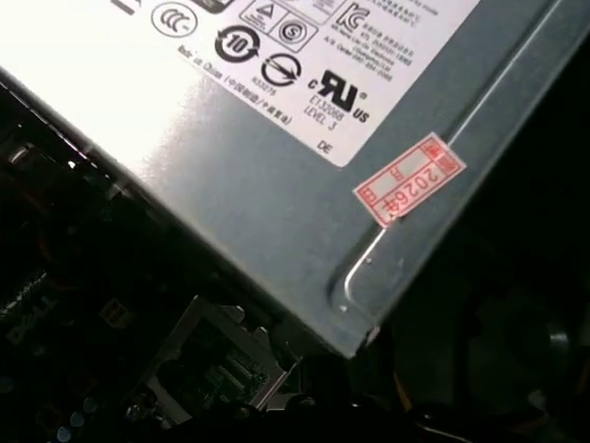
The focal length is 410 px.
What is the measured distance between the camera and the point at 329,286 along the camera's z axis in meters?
0.052

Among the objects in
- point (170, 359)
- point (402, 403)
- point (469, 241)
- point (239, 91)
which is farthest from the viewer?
point (469, 241)

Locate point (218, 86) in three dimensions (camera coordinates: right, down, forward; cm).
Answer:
(-1.1, -2.0, 6.0)

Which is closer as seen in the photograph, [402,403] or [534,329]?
[402,403]

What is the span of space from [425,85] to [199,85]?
33 millimetres

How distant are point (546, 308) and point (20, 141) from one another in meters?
0.258

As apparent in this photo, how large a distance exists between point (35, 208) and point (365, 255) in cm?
12.0

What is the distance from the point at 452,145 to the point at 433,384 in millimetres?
164

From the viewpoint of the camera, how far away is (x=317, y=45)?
0.204 feet

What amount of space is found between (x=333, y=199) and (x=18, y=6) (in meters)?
0.059

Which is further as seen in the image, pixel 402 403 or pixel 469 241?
pixel 469 241

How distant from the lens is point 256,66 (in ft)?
0.201

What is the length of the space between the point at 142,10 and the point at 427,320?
0.180 m

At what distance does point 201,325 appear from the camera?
0.617 ft

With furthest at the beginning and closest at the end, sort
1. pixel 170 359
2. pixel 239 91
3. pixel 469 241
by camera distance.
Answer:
pixel 469 241
pixel 170 359
pixel 239 91

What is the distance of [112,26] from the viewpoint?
6.4cm

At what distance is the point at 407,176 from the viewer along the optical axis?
0.056 meters

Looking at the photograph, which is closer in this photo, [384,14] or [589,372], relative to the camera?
[384,14]

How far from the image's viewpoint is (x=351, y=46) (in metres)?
0.062

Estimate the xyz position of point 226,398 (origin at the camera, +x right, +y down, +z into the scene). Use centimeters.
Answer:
(-3.0, 7.7, 17.9)

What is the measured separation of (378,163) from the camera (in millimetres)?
56

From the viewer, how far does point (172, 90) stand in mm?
60

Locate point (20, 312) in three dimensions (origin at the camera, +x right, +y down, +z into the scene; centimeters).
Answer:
(-12.9, 4.2, 19.0)
